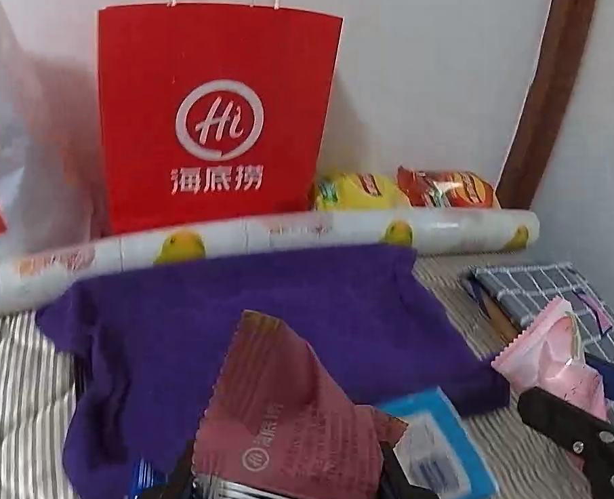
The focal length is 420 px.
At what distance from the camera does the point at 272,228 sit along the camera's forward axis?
1.390 ft

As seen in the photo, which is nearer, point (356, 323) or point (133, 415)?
point (133, 415)

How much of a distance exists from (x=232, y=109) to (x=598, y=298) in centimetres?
54.0

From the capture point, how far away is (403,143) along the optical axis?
2.122 ft

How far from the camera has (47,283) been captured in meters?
0.330

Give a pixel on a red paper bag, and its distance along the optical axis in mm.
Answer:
[217, 119], 386 mm

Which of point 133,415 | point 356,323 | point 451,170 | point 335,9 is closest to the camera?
point 133,415

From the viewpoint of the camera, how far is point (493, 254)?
59.3cm

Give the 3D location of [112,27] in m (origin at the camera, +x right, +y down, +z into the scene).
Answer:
(-0.159, -0.202, 0.295)

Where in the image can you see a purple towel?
(240, 316)

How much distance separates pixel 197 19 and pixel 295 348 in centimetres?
33.3

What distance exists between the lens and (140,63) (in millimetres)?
326

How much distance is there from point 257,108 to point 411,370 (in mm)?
287

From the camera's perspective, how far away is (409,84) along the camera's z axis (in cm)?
59.2

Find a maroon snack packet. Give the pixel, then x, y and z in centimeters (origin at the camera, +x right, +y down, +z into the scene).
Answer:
[288,451], at (-0.4, 4.6, 8.7)

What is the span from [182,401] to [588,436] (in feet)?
0.897

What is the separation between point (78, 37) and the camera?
1.255 feet

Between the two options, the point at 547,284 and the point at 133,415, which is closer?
the point at 133,415

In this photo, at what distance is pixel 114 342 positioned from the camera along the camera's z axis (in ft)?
1.061

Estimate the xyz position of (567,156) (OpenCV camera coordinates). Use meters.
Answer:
(0.479, -0.201, 0.657)
